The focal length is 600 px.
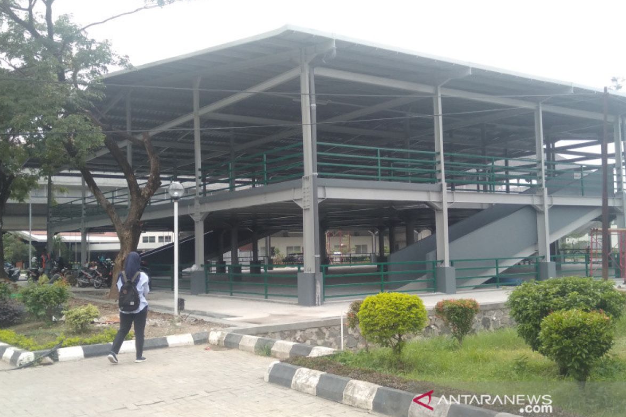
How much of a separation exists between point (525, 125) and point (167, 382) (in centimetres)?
2109

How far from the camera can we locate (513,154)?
31.8 metres

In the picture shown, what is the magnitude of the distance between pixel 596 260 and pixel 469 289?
11.4 m

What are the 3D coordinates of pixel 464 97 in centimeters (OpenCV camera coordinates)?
(463, -340, 1836)

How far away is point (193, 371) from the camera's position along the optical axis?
7826 mm

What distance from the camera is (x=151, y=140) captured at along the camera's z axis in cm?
2356

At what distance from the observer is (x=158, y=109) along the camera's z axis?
21.2m

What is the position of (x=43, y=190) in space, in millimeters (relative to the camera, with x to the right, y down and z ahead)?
(-17912, -1201, 39687)

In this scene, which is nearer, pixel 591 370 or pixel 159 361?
pixel 591 370

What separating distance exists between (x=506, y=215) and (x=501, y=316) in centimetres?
617

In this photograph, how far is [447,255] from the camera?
17170 mm

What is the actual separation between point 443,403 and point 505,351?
11.3ft

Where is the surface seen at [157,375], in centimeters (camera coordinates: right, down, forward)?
(-198, 213, 759)

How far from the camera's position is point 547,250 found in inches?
752

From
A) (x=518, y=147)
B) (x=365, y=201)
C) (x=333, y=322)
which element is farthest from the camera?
(x=518, y=147)

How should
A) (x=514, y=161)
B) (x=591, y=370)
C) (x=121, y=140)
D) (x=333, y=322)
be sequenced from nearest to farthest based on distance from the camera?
1. (x=591, y=370)
2. (x=333, y=322)
3. (x=121, y=140)
4. (x=514, y=161)

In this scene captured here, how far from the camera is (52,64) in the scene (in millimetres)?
15127

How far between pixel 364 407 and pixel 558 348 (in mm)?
1897

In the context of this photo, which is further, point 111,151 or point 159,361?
point 111,151

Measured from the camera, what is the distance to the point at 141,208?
17170 mm

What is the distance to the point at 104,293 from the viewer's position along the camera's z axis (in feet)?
66.8

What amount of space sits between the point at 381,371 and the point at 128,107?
48.7ft
